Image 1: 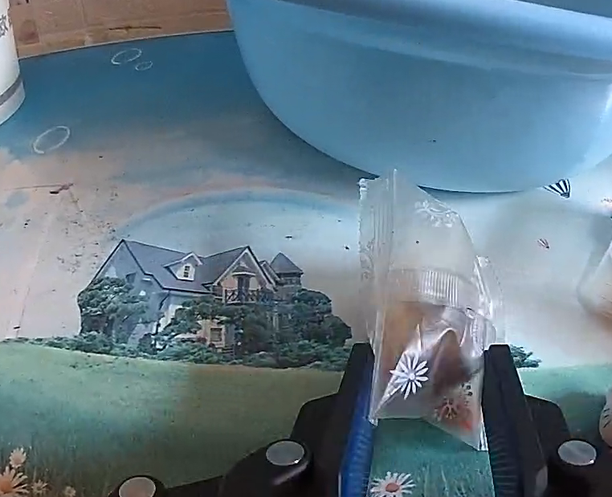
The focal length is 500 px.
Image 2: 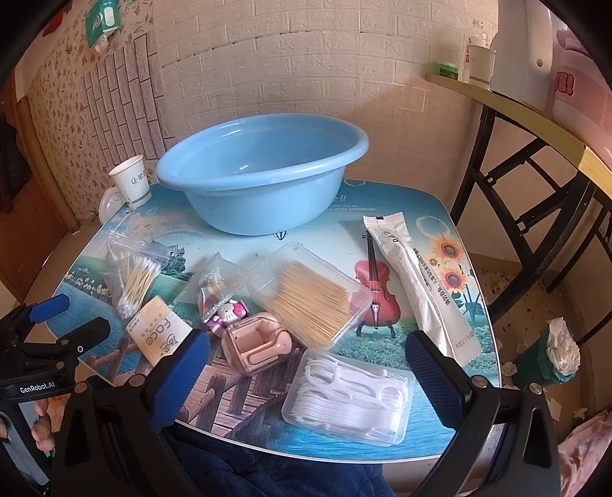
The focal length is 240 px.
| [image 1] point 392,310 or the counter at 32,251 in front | point 392,310 |
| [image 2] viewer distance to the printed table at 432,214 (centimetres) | 29.1 |
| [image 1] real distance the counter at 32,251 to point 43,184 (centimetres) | 4.1 |
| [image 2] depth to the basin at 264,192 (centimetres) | 19.1 |
